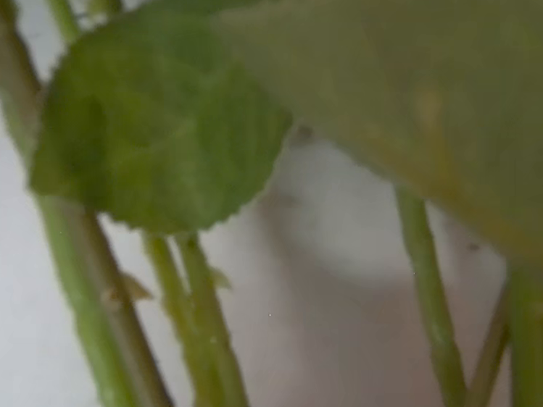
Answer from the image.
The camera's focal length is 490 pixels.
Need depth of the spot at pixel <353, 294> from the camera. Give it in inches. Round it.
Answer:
~4 in
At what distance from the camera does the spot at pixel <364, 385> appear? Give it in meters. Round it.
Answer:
~0.10 m
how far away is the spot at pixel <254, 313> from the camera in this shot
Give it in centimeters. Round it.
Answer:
~10 cm
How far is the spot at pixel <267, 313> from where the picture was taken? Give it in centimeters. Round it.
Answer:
~10 cm
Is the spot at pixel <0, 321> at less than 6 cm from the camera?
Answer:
no
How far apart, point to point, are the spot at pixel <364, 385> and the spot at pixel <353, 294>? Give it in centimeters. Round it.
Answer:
~2 cm
